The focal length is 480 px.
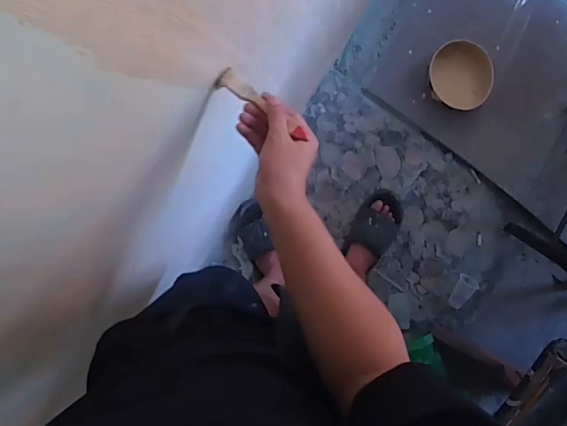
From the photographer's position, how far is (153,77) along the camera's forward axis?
43.4 centimetres

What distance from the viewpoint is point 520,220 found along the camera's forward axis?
4.470 ft

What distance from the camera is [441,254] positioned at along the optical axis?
4.652ft

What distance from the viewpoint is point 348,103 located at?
1384mm

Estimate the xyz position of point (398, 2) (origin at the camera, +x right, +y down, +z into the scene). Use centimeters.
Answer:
(38.2, -59.6, 132.6)

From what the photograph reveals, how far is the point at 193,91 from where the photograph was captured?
55.6cm

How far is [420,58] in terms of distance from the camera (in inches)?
53.02

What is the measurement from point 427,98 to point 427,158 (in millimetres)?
171

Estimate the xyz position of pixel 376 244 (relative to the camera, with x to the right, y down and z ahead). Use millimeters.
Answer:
(270, 94, 1360)

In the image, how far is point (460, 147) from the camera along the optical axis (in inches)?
53.87

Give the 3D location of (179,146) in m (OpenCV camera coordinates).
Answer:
(-0.142, -0.091, 0.639)

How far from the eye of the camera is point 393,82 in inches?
53.14

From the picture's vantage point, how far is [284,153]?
540 millimetres
